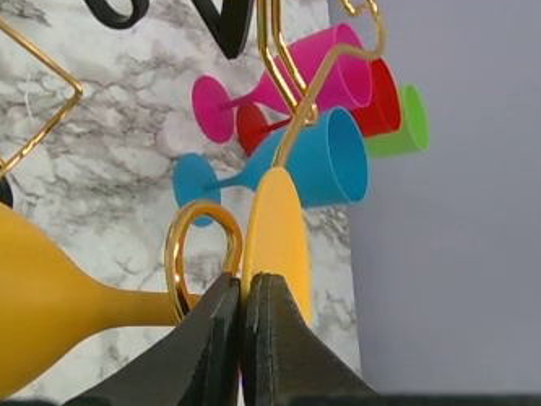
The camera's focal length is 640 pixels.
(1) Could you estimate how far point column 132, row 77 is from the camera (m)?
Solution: 0.577 metres
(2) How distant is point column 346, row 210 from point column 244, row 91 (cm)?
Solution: 31.7 centimetres
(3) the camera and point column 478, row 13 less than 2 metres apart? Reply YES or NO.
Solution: YES
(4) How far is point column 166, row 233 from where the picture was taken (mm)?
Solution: 580 millimetres
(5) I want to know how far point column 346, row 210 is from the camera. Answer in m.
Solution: 0.991 metres
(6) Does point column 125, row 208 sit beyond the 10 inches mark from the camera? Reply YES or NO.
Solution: YES
